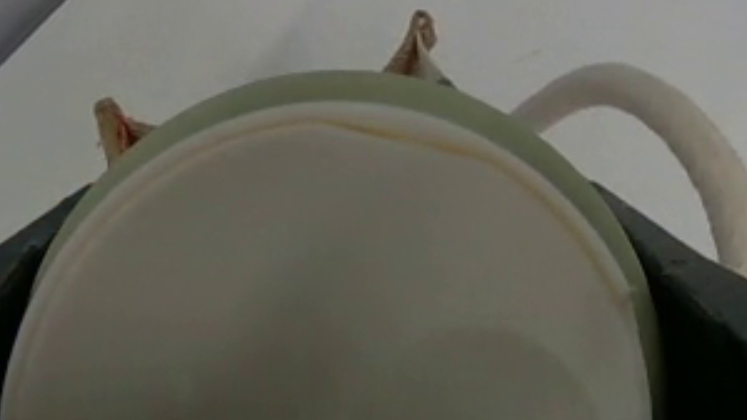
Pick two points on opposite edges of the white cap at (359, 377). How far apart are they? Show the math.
Real size ≈ 5.5 cm
Endpoints: (8, 377), (645, 377)
Size in the image = 645 − 8 = 637 px
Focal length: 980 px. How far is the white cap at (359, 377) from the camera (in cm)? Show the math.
Distance from the camera = focal length × real size / size in the image = 980 × 5.5 / 637 = 8.5 cm
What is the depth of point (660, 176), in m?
0.47
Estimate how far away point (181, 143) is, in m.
0.09
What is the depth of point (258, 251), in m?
0.08
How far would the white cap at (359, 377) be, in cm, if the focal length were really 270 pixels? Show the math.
Distance from the camera = focal length × real size / size in the image = 270 × 5.5 / 637 = 2.3 cm
